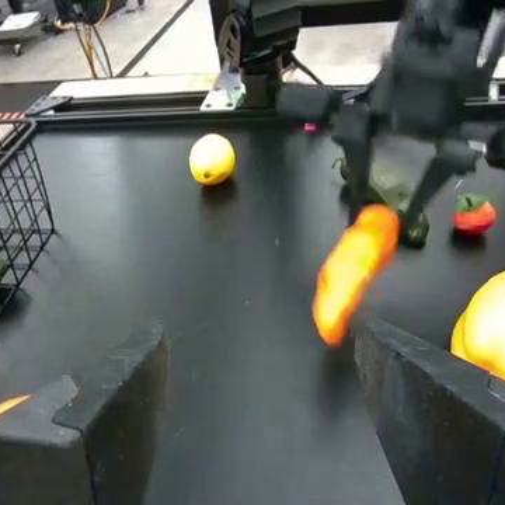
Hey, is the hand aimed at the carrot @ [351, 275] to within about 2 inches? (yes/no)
No.
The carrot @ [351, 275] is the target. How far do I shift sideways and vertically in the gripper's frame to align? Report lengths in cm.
You'd move 7.0 centimeters right and 5.3 centimeters down.
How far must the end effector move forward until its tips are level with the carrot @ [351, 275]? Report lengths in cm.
16.8 centimeters in the pointing direction.
